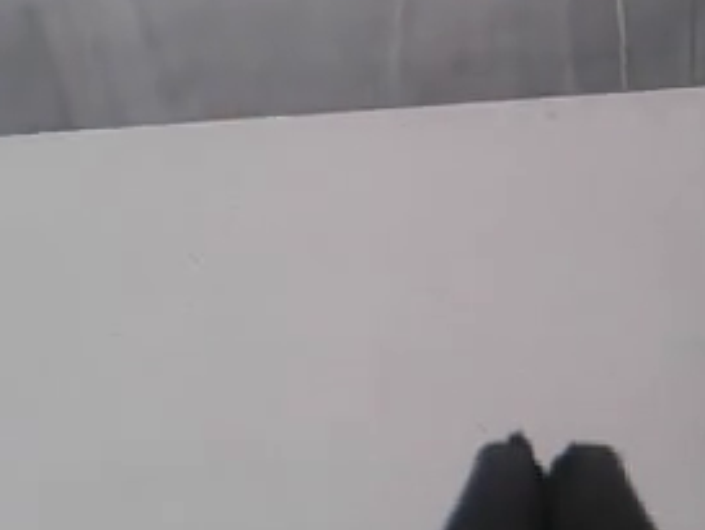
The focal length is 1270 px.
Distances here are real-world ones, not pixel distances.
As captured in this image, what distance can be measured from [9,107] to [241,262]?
27.9 cm

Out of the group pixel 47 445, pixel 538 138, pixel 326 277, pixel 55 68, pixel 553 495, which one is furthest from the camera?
pixel 55 68

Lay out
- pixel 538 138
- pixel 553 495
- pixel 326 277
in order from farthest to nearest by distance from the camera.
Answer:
pixel 538 138 → pixel 326 277 → pixel 553 495

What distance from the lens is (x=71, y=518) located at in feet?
1.58

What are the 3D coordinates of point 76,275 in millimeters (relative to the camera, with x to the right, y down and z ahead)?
(-130, 4, 636)

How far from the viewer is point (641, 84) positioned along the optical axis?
799 millimetres

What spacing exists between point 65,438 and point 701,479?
246 millimetres

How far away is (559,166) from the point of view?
2.227 ft

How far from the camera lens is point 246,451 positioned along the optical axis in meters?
0.50

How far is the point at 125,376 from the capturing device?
55.5 centimetres

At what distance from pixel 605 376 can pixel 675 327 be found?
4.6cm

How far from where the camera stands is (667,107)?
729mm

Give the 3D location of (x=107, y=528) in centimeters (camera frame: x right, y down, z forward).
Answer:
(-8.5, 9.2, 47.4)

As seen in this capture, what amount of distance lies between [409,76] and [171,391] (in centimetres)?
33.3

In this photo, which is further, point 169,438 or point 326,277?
point 326,277

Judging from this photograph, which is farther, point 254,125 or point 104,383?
point 254,125

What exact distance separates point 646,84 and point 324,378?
0.37 m

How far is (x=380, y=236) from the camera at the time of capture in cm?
63.4

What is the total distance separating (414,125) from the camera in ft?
2.45

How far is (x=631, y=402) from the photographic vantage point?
49.2 cm

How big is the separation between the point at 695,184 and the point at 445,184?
0.434 feet

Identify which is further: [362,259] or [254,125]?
[254,125]

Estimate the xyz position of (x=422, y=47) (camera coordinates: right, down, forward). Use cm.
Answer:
(4.3, -13.6, 79.4)
